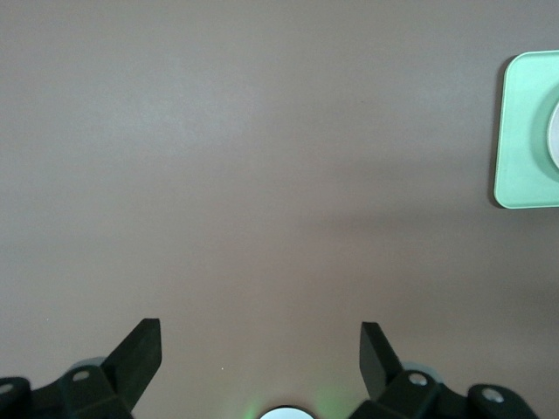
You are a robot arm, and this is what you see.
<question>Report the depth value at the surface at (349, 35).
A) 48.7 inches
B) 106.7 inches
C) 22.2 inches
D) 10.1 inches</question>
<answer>C) 22.2 inches</answer>
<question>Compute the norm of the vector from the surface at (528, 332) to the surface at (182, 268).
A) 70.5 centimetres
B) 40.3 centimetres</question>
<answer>A) 70.5 centimetres</answer>
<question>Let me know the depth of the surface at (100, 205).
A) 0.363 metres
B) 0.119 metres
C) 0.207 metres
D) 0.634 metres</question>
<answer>D) 0.634 metres</answer>
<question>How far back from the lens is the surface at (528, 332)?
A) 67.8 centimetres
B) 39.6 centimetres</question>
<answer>A) 67.8 centimetres</answer>
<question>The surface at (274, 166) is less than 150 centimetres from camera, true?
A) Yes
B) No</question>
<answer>A) Yes</answer>
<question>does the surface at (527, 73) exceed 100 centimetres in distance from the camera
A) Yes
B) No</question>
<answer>B) No</answer>
